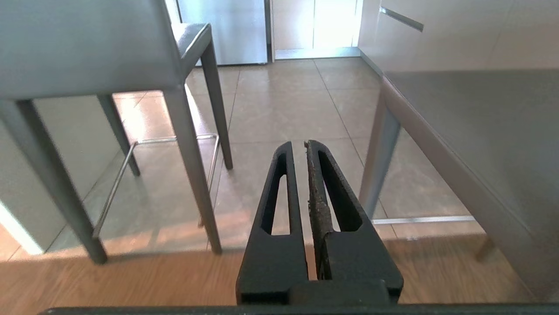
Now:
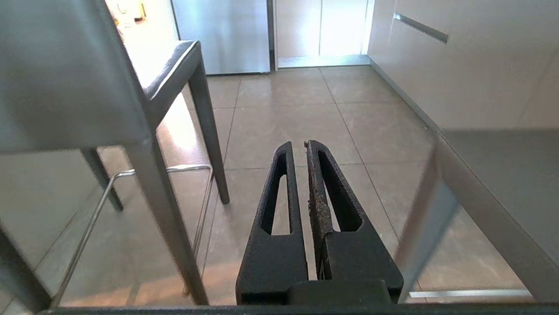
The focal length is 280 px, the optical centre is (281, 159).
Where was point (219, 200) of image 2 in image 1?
[224, 166]
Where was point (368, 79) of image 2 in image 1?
[358, 69]
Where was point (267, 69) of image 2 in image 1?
[264, 60]
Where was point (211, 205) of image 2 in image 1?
[217, 170]
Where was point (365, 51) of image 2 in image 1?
[355, 44]
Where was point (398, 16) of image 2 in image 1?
[383, 10]
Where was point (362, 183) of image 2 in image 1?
[348, 153]
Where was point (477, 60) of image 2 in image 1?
[445, 44]
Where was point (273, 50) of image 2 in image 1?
[270, 43]
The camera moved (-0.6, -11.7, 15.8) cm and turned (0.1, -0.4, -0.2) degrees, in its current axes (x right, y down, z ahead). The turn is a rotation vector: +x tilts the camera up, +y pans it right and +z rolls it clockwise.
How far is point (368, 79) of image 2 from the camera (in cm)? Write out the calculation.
Same point in image 1: (358, 69)
Lens distortion: small
Corrected for the turn = (358, 69) rotated by (-0.1, 0.4, 0.2) degrees = (360, 70)
Disparity in y = 70 - 79 = -9 px, too small to triangulate
Depth ≈ 191.2 cm
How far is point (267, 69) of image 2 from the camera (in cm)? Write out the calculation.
Same point in image 1: (264, 60)
Lens distortion: small
Corrected for the turn = (264, 60) rotated by (-0.1, 0.4, 0.2) degrees = (266, 61)
Disparity in y = 61 - 69 = -8 px, too small to triangulate
Depth ≈ 208.4 cm
